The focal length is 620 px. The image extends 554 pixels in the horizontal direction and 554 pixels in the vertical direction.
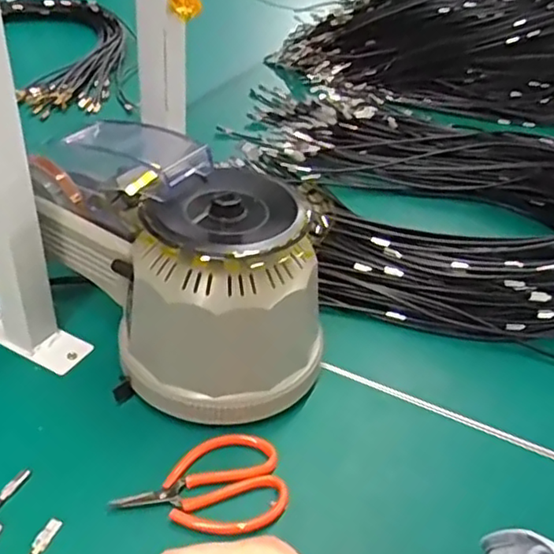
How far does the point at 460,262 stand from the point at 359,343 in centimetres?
11.7

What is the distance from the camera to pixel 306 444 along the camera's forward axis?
0.465 metres

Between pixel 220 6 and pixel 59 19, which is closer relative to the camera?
pixel 59 19

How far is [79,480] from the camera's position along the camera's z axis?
41.3 centimetres

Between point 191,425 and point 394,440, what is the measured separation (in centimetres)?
15.5

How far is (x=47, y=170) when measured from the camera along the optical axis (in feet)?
1.692

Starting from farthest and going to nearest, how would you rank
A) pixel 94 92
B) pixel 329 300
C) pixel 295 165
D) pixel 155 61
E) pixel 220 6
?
1. pixel 220 6
2. pixel 94 92
3. pixel 295 165
4. pixel 329 300
5. pixel 155 61

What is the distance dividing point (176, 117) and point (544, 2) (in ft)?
2.178

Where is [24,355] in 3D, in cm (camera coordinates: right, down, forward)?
(-20.8, 6.5, 50.4)

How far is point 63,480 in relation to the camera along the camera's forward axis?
413mm

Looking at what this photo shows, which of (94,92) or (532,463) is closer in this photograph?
(532,463)

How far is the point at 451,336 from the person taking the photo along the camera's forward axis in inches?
22.25

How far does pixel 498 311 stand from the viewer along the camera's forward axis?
1.847ft

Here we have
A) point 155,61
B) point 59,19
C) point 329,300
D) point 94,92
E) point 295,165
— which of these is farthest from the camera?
point 59,19

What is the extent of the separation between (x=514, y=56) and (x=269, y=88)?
14.79 inches

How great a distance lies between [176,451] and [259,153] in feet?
1.579

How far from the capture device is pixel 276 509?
40.7 cm

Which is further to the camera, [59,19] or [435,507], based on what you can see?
[59,19]

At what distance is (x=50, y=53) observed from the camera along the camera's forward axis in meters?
1.149

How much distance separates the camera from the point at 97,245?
18.74 inches

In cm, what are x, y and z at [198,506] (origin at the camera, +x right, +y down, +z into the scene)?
(-5.1, 15.1, 40.2)

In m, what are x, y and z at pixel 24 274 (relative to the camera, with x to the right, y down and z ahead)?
(-0.188, -0.002, 0.459)

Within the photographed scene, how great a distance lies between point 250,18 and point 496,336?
1.199 meters
